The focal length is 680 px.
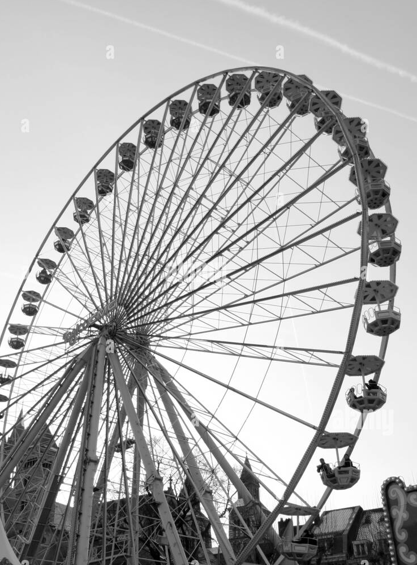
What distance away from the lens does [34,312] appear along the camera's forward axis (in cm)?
2911

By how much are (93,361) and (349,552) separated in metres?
44.6

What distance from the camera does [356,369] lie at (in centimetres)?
1881

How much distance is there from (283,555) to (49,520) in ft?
30.1

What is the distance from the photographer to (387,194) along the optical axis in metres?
20.0

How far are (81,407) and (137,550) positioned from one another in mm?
5195

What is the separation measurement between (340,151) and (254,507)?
11.0m

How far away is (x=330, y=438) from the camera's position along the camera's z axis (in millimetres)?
17466

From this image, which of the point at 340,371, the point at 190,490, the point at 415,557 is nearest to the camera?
the point at 415,557

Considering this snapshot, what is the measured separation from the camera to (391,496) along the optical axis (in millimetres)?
14410

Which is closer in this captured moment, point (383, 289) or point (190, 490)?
point (383, 289)

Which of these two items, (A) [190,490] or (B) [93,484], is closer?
(B) [93,484]

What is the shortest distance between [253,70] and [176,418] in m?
11.9

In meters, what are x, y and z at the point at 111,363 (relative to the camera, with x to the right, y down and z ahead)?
(-3.12, 2.61, 21.84)

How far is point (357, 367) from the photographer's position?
61.7ft

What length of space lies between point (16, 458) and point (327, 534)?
150ft

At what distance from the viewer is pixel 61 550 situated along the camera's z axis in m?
33.6

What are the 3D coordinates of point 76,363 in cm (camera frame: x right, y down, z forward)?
(-446, 274, 2292)

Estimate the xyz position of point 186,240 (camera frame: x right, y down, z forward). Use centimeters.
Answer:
(-69, -134, 2198)

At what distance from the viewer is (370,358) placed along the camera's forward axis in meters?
18.8

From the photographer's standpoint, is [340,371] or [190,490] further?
[190,490]

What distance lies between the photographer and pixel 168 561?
20.3 meters

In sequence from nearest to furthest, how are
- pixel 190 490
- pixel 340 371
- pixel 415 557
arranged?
pixel 415 557 → pixel 340 371 → pixel 190 490
